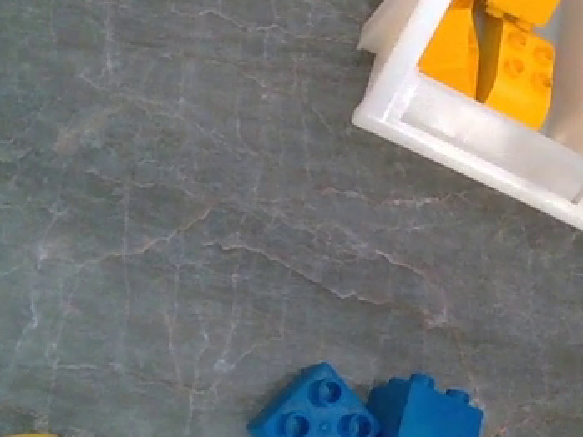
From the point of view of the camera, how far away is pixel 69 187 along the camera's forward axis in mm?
236

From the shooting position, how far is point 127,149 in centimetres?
24.7

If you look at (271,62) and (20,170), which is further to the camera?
(271,62)

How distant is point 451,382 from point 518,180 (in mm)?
88

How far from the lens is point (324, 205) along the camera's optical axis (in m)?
0.268

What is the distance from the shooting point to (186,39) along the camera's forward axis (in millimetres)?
268

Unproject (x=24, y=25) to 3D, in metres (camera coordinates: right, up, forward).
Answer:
(-0.094, 0.069, 0.248)

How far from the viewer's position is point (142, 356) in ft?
0.745

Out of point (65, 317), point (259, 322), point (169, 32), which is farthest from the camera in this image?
point (169, 32)

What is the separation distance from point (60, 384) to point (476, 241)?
0.579ft

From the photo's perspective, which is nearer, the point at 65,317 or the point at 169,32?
the point at 65,317

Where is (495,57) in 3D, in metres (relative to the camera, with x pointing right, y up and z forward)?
(0.096, 0.076, 0.299)

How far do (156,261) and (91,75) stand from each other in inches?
2.86

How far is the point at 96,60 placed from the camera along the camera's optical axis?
253mm

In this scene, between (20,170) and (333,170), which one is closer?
(20,170)

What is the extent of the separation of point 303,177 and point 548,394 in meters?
0.144

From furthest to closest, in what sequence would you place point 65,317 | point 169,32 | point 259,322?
point 169,32 > point 259,322 > point 65,317

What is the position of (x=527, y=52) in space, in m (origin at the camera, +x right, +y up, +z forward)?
(0.113, 0.080, 0.304)

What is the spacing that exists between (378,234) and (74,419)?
13.1 cm

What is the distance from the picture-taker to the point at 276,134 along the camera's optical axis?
27.0cm

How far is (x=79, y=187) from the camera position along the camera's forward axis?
0.777 ft

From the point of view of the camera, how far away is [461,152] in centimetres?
25.7

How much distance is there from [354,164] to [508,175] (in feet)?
0.212
